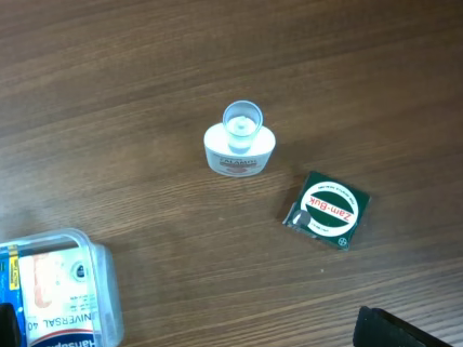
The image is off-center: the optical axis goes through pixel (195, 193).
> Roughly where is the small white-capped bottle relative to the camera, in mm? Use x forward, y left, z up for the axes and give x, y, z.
(285, -34, 43)
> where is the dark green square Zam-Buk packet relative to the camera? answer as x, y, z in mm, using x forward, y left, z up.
(356, -131, -23)
